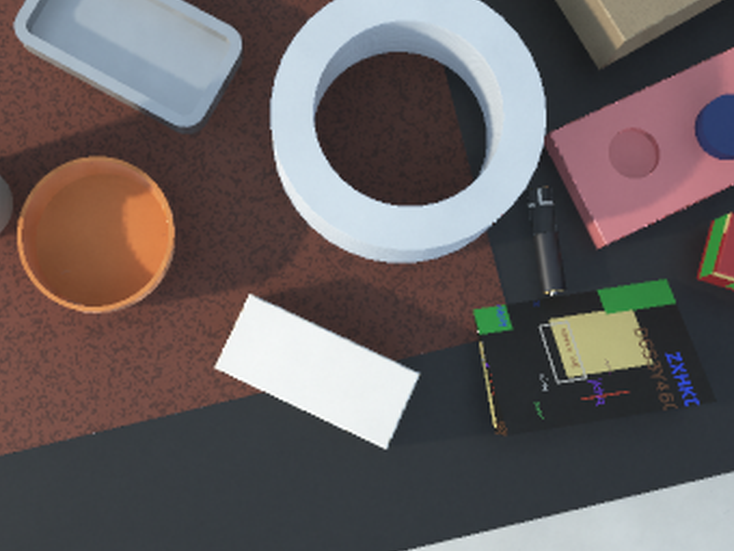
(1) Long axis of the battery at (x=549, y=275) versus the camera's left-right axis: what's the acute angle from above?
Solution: about 83 deg
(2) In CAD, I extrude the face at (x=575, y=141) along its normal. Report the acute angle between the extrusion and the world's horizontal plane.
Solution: about 90 deg
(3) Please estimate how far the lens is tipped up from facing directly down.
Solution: about 6 deg
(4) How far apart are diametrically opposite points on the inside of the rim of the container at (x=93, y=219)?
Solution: about 6 cm
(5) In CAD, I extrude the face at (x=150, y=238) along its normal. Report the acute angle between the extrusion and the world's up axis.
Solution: about 0 deg
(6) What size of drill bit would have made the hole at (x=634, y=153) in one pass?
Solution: about 2 cm
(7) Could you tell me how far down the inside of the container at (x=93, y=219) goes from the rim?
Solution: about 2 cm
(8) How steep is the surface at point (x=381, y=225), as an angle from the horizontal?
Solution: about 0 deg
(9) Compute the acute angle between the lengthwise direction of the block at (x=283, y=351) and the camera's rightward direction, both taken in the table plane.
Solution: about 25 deg
